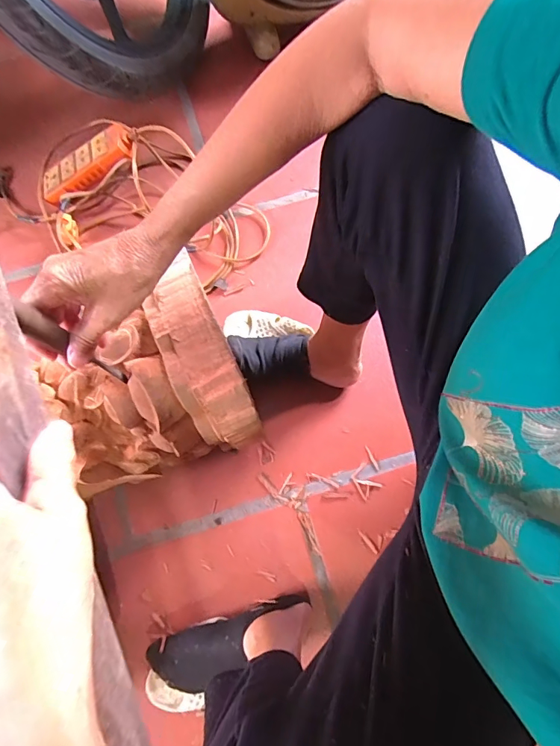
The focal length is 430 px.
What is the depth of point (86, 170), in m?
0.738
